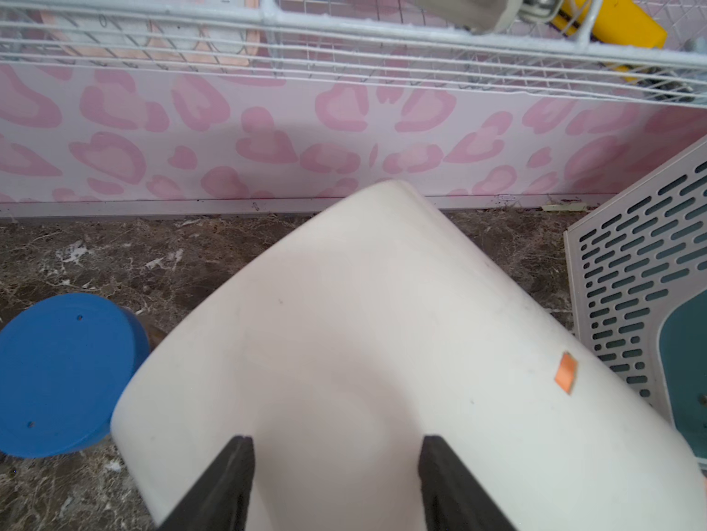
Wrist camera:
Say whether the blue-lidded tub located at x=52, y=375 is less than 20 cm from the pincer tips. yes
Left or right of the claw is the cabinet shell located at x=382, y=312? right
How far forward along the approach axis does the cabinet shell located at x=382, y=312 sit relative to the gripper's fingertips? about 0.04 m
